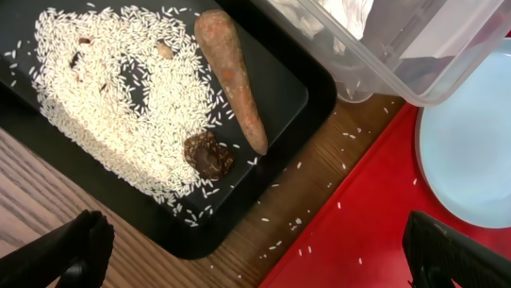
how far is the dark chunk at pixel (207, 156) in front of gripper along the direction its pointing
~136 mm.
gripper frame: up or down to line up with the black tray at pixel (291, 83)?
Down.
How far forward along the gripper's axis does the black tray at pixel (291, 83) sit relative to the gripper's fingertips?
~192 mm.
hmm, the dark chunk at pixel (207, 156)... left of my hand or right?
Left.
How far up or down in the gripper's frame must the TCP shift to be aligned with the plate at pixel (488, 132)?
Down 76 mm.
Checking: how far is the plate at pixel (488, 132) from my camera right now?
~309 mm.
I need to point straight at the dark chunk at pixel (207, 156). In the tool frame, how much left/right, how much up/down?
Left 40 mm / down 62 mm.
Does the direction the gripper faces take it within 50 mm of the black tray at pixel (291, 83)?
Yes.
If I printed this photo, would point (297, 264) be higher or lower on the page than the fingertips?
Lower.
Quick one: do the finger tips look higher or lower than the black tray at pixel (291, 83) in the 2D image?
Lower.
